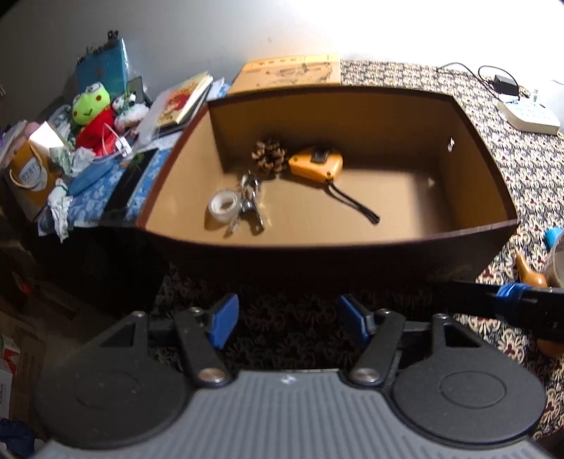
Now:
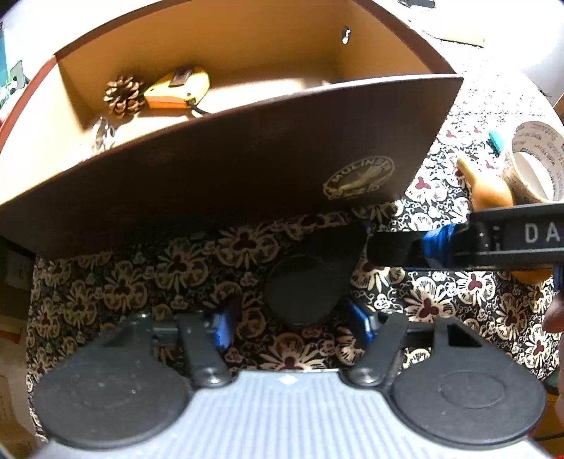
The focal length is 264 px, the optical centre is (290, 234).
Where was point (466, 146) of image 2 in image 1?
[526, 244]
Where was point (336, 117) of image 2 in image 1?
[448, 246]
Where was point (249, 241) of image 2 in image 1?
[368, 299]
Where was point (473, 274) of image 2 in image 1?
[510, 344]
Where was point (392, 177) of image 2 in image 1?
[470, 272]
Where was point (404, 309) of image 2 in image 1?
hidden
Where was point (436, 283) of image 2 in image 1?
hidden
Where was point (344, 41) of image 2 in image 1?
[449, 149]
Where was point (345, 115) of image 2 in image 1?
[452, 245]
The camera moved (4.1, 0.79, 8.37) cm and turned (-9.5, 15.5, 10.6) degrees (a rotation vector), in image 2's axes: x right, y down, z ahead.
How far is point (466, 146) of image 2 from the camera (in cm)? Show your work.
In image 1: (526, 244)
Lens distortion: too large to triangulate
Estimated depth ≈ 21.0 cm
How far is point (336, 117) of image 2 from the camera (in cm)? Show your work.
In image 1: (448, 246)
Lens distortion: too large to triangulate
Estimated depth ≈ 8.8 cm
